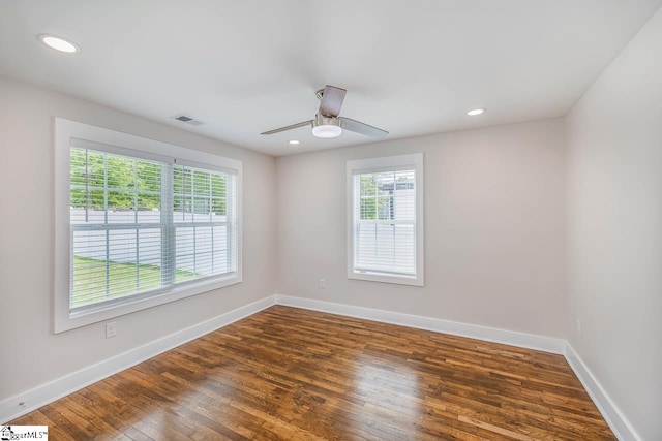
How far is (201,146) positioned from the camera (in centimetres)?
349

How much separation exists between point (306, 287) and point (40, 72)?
11.8 feet

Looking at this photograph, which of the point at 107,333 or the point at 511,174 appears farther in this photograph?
the point at 511,174

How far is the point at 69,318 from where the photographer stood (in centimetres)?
234

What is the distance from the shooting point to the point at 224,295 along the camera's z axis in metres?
3.81

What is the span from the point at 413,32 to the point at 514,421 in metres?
2.56

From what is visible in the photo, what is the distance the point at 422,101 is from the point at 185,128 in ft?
8.33

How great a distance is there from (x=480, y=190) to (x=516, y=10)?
84.9 inches

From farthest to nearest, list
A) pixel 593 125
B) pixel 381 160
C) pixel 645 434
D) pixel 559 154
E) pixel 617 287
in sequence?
pixel 381 160 > pixel 559 154 > pixel 593 125 > pixel 617 287 > pixel 645 434

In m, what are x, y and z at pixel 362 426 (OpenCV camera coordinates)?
(0.21, 1.37, 1.92)

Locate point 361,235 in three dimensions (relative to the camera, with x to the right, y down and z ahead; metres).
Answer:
(0.43, 0.22, 4.06)

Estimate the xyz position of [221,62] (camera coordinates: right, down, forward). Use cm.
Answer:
(-72, -104, 189)

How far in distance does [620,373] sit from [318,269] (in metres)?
3.25

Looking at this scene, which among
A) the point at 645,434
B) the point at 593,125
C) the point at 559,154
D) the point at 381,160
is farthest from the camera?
the point at 381,160

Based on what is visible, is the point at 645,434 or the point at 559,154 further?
the point at 559,154

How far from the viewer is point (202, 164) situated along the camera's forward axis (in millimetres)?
3482

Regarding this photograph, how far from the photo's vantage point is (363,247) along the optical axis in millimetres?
4055

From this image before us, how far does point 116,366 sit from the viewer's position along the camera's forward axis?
263 cm

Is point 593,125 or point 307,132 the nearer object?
point 593,125

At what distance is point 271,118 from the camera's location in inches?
114

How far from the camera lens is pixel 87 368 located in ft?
8.02

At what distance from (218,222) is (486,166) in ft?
10.9

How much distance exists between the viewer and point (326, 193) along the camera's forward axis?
14.0 ft
